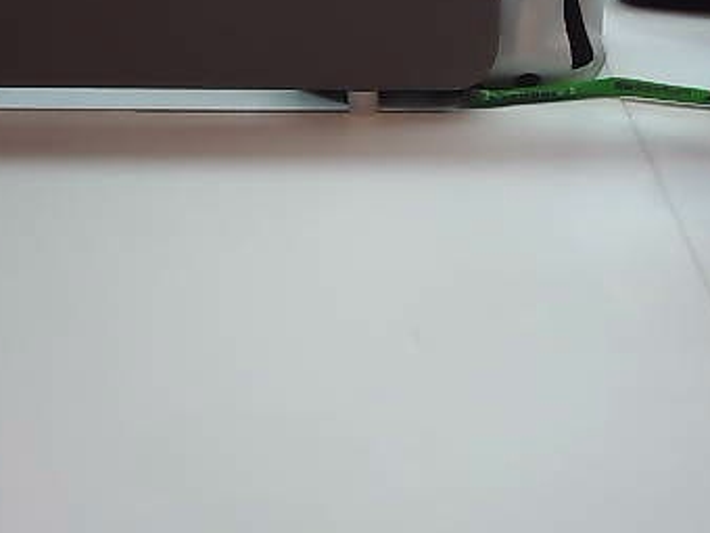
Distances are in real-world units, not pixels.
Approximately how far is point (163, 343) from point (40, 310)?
0.07m

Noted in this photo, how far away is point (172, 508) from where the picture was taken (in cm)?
35.1

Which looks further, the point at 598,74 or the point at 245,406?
the point at 598,74

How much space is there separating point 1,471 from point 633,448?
24.3cm

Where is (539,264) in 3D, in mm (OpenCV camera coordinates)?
(98, -1, 502)

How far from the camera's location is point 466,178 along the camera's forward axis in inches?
23.73

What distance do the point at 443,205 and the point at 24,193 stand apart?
0.27 m

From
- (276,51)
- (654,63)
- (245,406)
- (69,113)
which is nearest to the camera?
(245,406)

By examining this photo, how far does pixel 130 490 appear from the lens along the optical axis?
0.36 metres

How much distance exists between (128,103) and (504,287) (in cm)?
40.1

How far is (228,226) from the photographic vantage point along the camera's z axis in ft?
1.81

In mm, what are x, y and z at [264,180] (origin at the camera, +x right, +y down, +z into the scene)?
(-58, -55, 610)

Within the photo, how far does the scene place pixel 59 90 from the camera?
0.78 meters

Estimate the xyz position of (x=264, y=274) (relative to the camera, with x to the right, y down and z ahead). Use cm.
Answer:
(-4.8, 0.4, 50.1)

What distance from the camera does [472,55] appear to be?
67.5 centimetres

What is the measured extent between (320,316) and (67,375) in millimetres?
118

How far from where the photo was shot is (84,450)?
0.38 meters

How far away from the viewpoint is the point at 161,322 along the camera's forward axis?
464mm

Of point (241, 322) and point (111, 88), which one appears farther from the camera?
point (111, 88)

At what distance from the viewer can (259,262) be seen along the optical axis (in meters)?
0.52

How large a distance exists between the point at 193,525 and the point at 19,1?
484 mm

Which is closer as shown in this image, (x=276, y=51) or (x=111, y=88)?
(x=276, y=51)

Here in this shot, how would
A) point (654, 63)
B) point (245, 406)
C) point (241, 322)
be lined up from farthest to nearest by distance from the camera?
point (654, 63) → point (241, 322) → point (245, 406)
